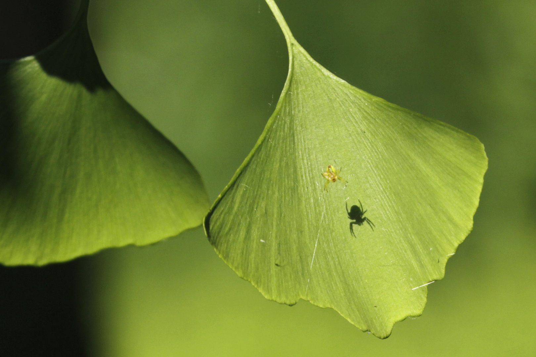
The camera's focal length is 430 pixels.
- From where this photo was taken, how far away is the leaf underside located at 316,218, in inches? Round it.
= 4
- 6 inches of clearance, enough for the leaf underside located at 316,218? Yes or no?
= Yes.
